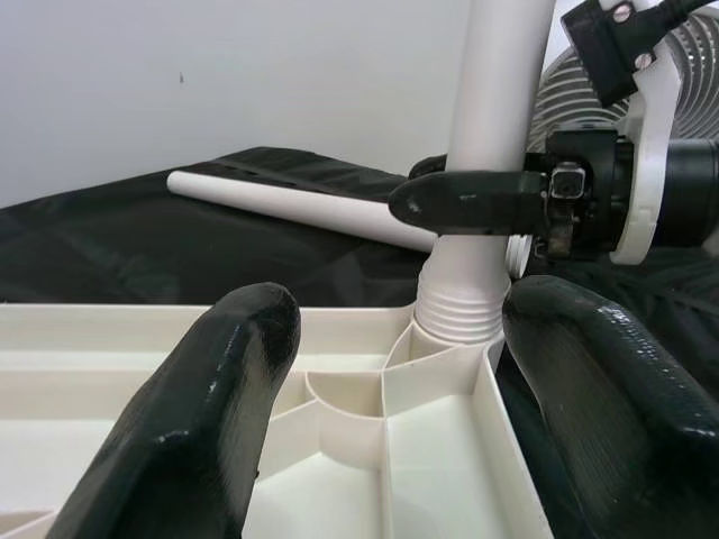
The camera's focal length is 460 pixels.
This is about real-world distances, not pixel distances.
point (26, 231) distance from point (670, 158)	47.8 centimetres.
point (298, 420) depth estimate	18.8 centimetres.
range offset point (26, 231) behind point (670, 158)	23.6 centimetres.
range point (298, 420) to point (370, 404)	3.8 centimetres.
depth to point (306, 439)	19.4 centimetres.
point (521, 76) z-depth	18.0 centimetres.
